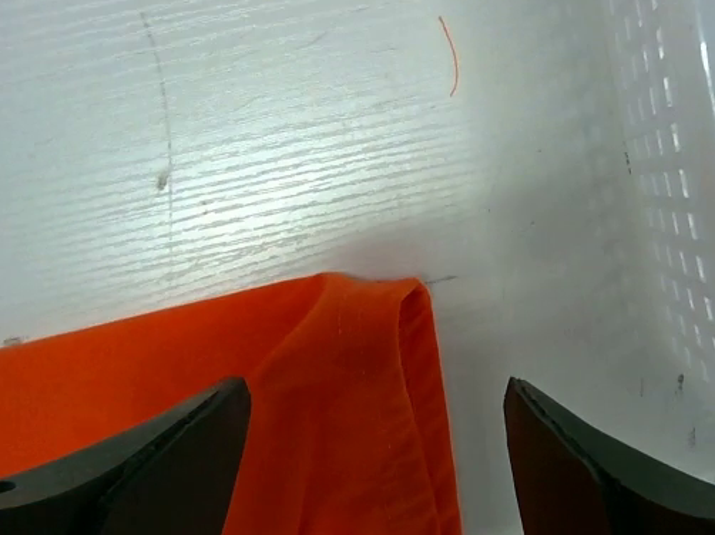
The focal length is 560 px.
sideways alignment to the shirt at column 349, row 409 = 1 centimeter to the left
